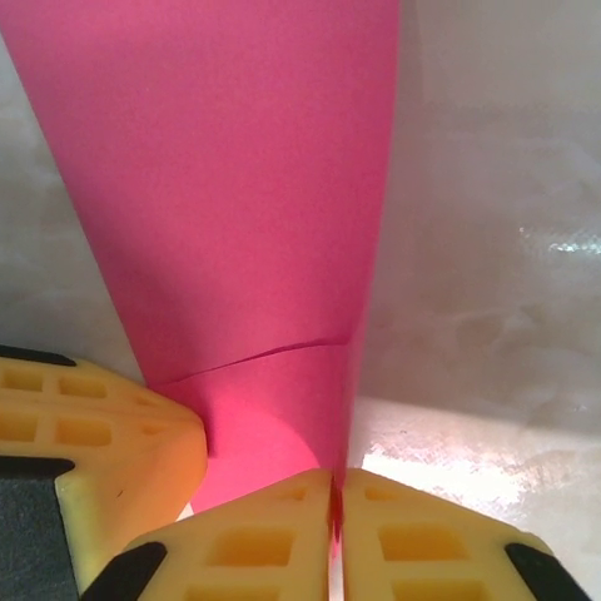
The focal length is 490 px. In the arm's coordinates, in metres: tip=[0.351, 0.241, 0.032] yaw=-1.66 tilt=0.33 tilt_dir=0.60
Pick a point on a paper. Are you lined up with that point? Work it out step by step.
Paper: pixel (215, 130)
Going straight down, the gripper lands at: (357, 438)
Offset right in the image ≈ -0.029 m
Offset up in the image ≈ 0.069 m
Image right, in the arm's axes = (cos(yaw), sin(yaw)) = (cos(-1.66), sin(-1.66)) = (-0.089, -0.996)
Image up, in the arm's axes = (-sin(yaw), cos(yaw)) = (0.996, -0.089)
Move = offset right × image right + offset up × image up = -0.029 × (-0.089, -0.996) + 0.069 × (0.996, -0.089) = (0.071, 0.023) m
Target = tip + move = (0.351, 0.241) + (0.071, 0.023) = (0.422, 0.264) m
Length of the move = √(0.071² + 0.023²) = 0.075 m
Lined up (within 0.02 m)? 0.075 ≥ 0.02, so no
